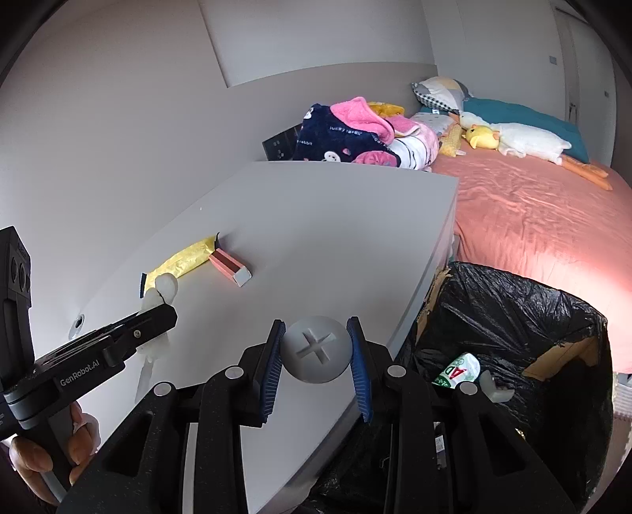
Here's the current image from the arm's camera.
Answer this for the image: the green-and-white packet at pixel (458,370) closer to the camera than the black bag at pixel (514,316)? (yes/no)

No.

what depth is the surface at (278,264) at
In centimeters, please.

26.9 cm.

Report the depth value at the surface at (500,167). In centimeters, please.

82.9 cm.

